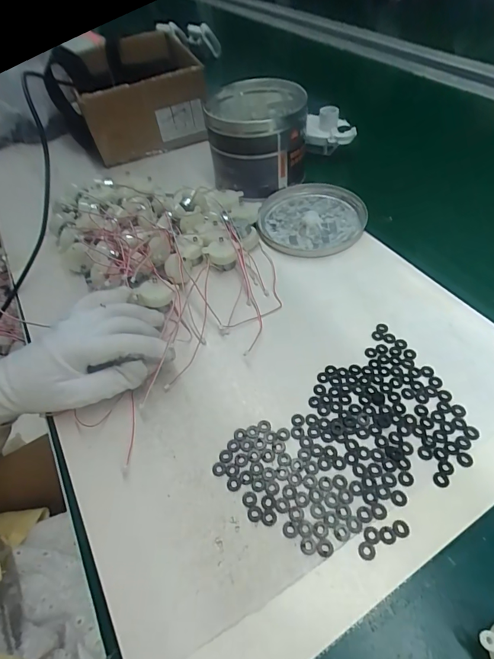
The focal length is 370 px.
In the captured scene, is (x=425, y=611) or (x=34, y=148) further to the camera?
(x=34, y=148)

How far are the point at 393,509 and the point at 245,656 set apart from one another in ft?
0.420

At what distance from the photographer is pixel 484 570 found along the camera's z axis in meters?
0.234

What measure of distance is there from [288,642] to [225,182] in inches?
18.37

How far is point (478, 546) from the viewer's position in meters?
0.243

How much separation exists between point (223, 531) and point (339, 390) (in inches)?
5.61

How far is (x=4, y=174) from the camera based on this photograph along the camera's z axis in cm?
61.3

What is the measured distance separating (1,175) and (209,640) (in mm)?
698

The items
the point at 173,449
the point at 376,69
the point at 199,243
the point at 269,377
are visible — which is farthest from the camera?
the point at 376,69

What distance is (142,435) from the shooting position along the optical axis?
30.7cm

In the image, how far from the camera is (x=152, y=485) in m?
0.281

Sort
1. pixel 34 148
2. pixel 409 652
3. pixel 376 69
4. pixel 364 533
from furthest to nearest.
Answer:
pixel 376 69
pixel 34 148
pixel 364 533
pixel 409 652

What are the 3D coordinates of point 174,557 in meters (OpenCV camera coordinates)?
(-0.049, 0.154, 0.252)

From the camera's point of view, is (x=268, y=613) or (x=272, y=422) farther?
(x=272, y=422)

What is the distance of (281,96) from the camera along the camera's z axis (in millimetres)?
495

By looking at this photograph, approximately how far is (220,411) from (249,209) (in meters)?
0.246

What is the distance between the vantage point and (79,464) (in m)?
0.298

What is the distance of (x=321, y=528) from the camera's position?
0.255 meters

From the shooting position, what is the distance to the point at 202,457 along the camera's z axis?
292 mm

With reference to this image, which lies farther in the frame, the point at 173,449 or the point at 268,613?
the point at 173,449

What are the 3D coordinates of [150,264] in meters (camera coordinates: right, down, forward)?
(-0.101, -0.068, 0.390)

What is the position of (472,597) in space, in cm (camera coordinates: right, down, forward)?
(13.6, 16.1, 22.6)

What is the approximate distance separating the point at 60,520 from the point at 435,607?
0.356 metres
